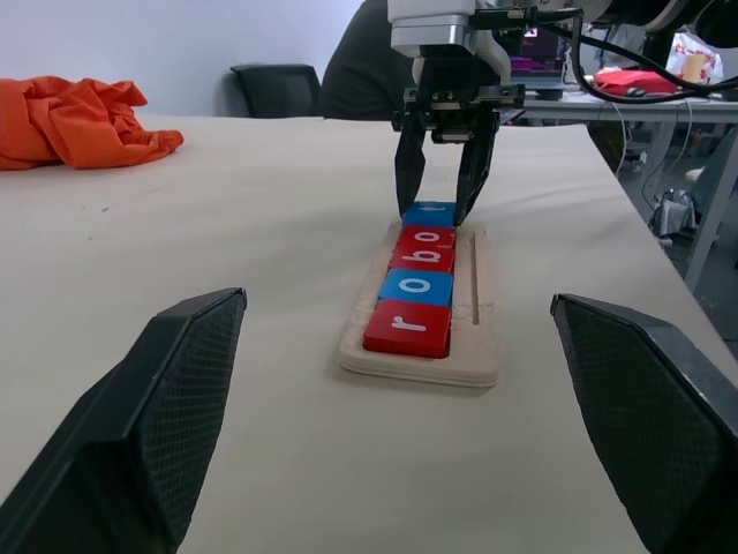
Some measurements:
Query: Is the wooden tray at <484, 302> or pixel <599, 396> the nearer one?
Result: pixel <599, 396>
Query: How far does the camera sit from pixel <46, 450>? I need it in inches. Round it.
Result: approximately 2 in
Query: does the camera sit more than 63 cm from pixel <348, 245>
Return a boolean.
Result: false
